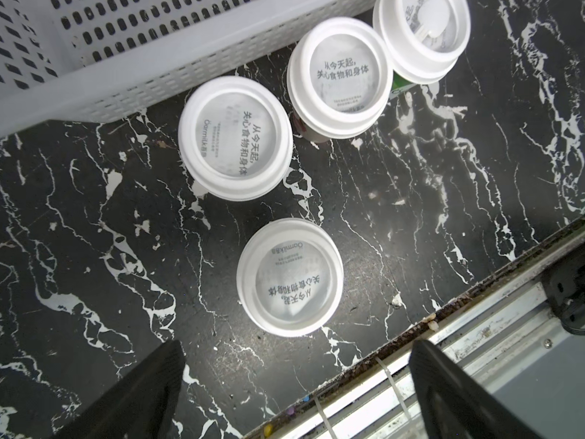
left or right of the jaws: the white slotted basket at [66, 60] left
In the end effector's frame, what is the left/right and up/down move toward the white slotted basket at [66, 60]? left: 0.182m / up: 0.102m
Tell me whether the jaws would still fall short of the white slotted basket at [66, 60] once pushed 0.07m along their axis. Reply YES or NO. YES
